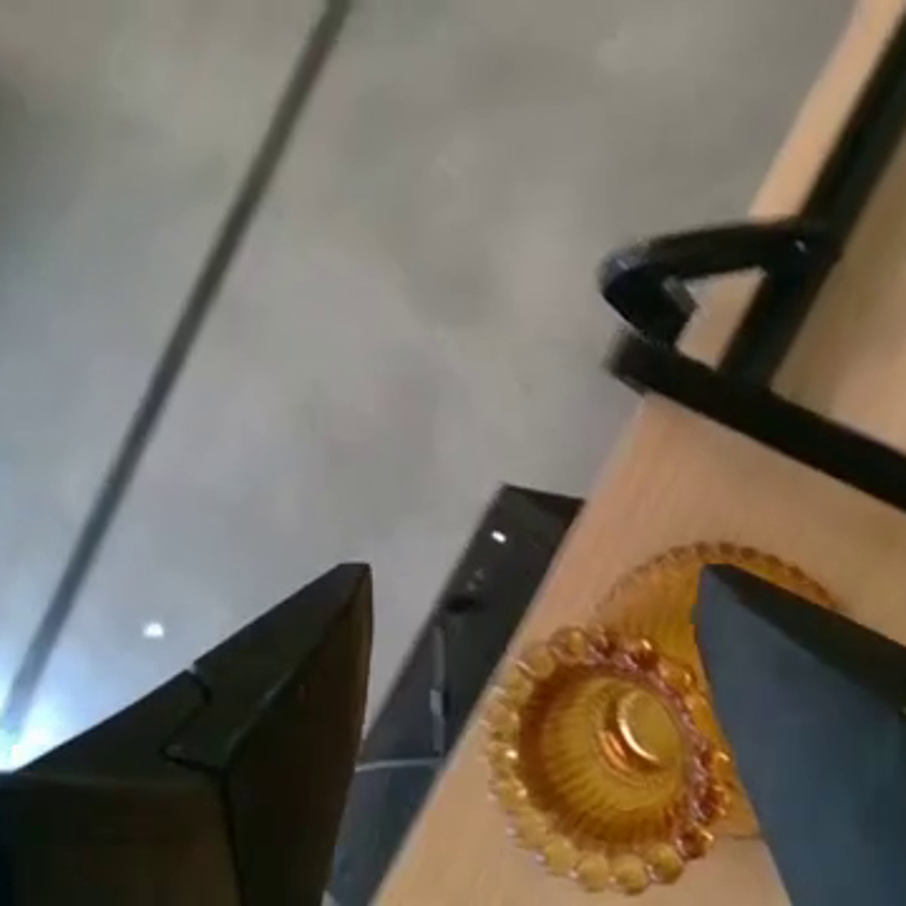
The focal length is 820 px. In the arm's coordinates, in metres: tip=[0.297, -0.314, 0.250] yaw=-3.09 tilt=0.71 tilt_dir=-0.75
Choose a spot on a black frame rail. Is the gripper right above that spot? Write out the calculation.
Black frame rail: pixel (788, 247)
Where the gripper would land: (825, 572)
Error right in the image: about -0.003 m
Error up in the image: about 0.126 m
Image right, in the arm's axes = (cos(yaw), sin(yaw)) = (cos(-3.09), sin(-3.09)) = (-0.999, -0.052)
Image up, in the arm's axes = (-sin(yaw), cos(yaw)) = (0.052, -0.999)
Move = error right * image right + error up * image up = -0.003 * (-0.999, -0.052) + 0.126 * (0.052, -0.999) = (0.010, -0.126) m
New position = tip + move = (0.297, -0.314) + (0.010, -0.126) = (0.307, -0.440) m
Distance to move = sqrt(0.010^2 + (-0.126)^2) = 0.126 m
Lined up (within 0.02 m)? 0.126 >= 0.02, so no
